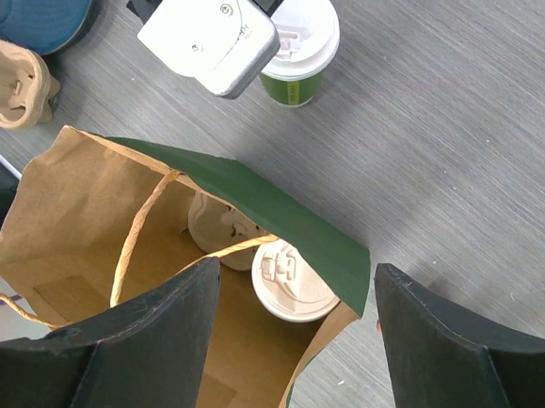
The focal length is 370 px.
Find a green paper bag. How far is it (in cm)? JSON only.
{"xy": [82, 192], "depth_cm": 27.0}
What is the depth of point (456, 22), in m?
0.42
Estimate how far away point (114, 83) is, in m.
0.50
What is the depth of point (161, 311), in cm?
9.0
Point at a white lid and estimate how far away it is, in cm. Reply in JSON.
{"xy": [292, 290], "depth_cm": 33.1}
